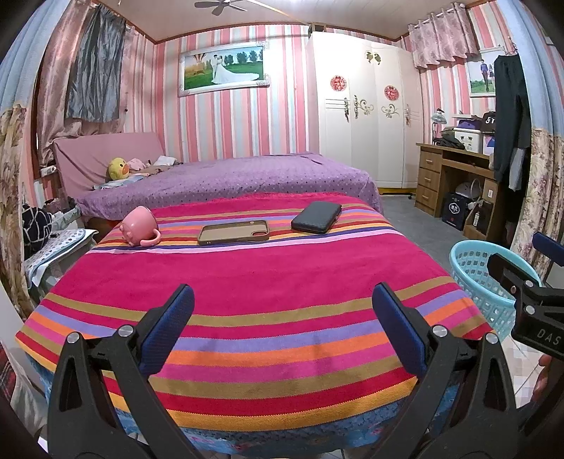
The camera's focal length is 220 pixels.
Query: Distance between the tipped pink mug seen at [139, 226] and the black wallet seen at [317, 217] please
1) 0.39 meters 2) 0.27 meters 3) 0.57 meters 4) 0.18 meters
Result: 1
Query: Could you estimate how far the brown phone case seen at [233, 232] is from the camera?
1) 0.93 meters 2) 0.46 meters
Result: 2
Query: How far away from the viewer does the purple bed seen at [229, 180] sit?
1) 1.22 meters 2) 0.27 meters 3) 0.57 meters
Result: 1
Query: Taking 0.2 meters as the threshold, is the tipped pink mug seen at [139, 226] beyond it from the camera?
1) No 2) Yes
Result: 2
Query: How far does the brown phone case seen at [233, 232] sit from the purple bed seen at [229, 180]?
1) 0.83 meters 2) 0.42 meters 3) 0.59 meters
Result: 1
